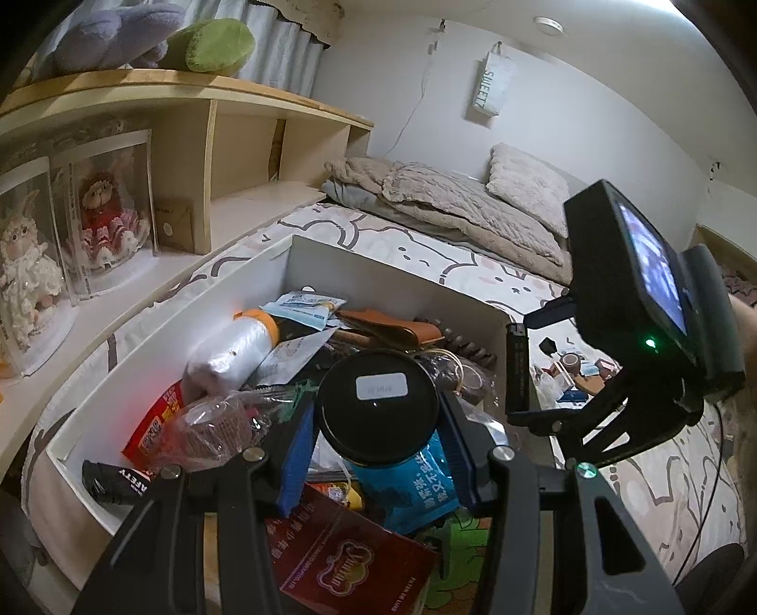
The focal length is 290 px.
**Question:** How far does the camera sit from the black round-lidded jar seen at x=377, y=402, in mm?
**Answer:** ~109 millimeters.

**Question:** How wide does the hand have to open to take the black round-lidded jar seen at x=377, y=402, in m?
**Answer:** ~0.047 meters.

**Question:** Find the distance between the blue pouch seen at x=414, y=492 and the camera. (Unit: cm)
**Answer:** ~13.9 centimeters.

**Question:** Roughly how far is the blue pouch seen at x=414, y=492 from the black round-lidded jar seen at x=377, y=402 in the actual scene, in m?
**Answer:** ~0.071 meters.

